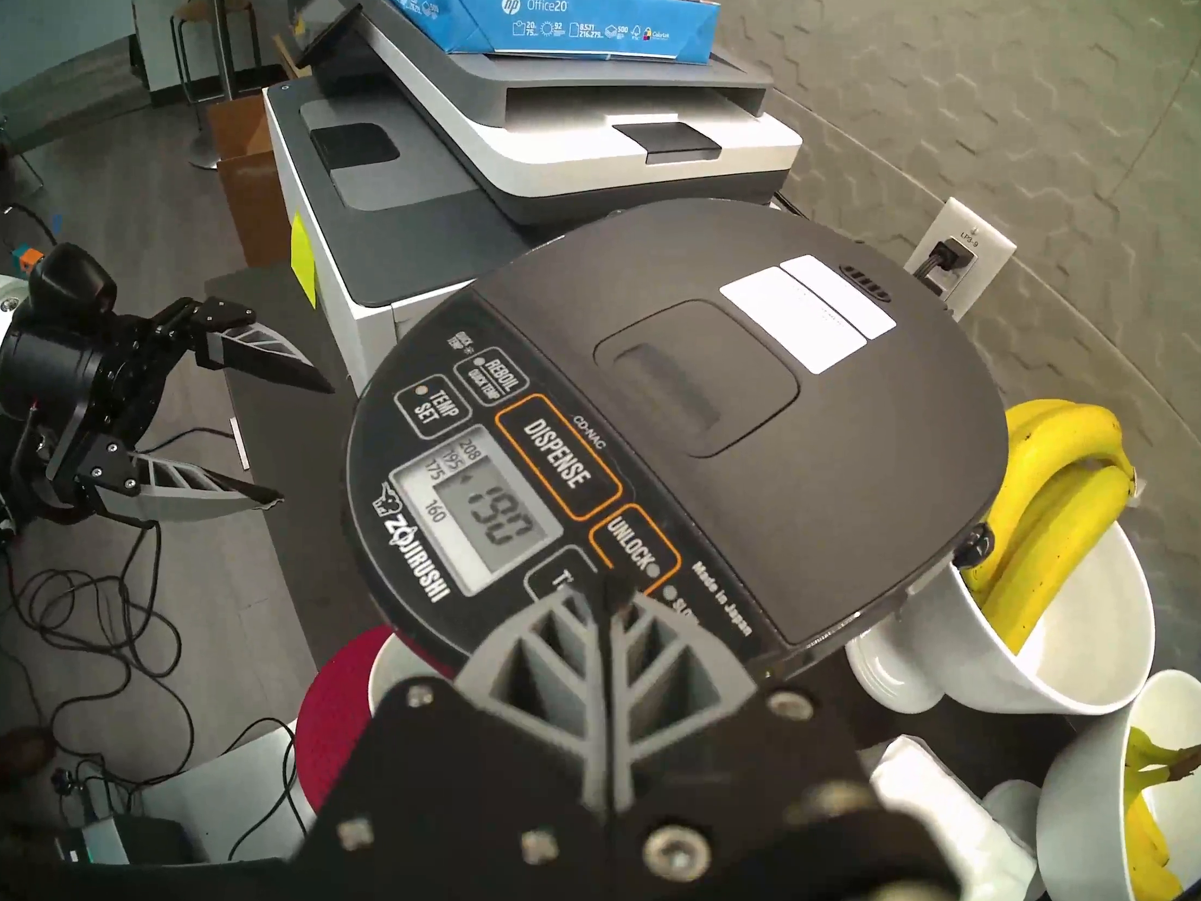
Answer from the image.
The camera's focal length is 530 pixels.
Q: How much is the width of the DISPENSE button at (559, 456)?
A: 0.019 m or so.
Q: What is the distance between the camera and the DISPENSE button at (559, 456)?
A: Its depth is about 0.157 m.
